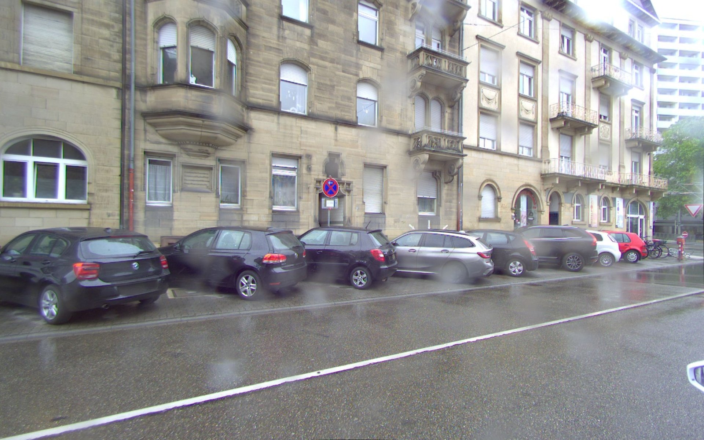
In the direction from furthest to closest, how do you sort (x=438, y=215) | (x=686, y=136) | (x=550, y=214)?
(x=686, y=136), (x=550, y=214), (x=438, y=215)

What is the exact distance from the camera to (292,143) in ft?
47.0

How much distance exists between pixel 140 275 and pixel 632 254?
20.0 metres

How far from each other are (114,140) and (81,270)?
24.2 ft

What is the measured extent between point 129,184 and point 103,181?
667mm

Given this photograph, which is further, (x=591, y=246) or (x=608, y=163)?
(x=608, y=163)

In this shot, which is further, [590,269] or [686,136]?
[686,136]

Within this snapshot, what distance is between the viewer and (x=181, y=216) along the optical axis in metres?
12.3

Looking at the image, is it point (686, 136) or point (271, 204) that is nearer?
point (271, 204)

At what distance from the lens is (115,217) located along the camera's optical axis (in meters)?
11.3

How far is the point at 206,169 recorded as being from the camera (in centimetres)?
1287

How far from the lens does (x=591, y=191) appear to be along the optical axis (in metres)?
26.1

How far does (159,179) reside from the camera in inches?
484

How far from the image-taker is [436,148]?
1688cm

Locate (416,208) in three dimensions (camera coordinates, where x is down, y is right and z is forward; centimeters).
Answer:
(-68, 301, 1770)

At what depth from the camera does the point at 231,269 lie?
24.8 ft

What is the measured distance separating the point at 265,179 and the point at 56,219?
21.0 ft

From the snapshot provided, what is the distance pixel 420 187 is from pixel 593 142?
16892mm

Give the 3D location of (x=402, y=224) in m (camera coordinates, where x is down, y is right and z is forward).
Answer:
(0.10, 2.27, 17.21)

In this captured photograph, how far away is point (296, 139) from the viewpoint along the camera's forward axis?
14.4 metres

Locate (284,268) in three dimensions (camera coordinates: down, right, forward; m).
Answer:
(0.97, -1.54, 7.96)

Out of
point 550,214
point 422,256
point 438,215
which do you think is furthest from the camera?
point 550,214

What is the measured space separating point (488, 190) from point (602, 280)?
740 centimetres
